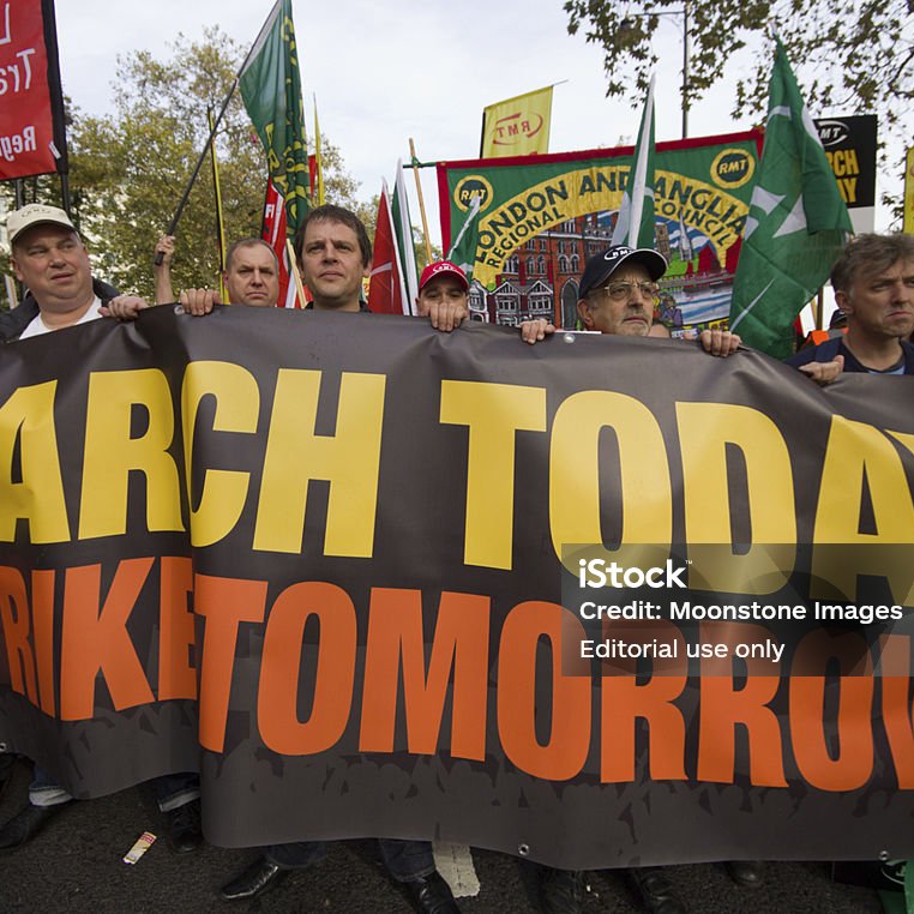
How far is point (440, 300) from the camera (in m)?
2.76
